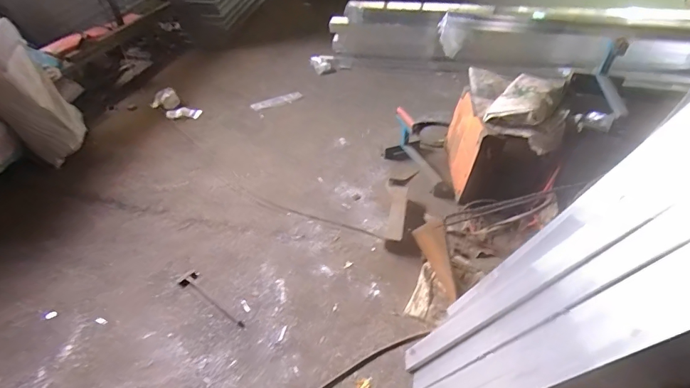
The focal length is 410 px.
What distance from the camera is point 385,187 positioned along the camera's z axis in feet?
7.079

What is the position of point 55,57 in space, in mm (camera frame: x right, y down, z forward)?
(-1641, -777, 2301)

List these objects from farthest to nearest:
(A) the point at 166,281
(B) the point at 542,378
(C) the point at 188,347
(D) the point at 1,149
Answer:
(D) the point at 1,149 → (A) the point at 166,281 → (C) the point at 188,347 → (B) the point at 542,378

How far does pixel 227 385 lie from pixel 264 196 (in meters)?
0.941

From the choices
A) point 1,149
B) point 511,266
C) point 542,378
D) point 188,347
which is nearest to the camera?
point 542,378

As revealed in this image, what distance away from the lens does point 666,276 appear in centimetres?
78.4

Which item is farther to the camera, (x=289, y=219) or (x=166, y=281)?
(x=289, y=219)

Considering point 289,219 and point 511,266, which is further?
point 289,219

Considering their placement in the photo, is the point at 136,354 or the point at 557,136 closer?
the point at 136,354

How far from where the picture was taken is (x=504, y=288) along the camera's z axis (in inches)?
47.40

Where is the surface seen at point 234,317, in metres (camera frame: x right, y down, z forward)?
(-0.444, 0.495, 1.627)

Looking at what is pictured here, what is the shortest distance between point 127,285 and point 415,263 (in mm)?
1241

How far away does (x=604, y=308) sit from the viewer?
866mm

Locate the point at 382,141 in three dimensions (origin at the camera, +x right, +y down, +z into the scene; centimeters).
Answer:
(21.9, -30.7, 237.9)

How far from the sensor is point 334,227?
6.532 ft

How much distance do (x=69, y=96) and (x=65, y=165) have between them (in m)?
0.561

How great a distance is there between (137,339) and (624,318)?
63.87 inches

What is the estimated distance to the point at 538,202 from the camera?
5.951 feet

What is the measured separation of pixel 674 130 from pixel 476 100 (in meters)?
1.078

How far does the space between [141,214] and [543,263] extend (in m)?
1.790

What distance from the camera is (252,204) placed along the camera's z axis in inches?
81.18

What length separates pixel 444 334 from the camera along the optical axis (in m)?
1.376

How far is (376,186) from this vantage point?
7.249 ft
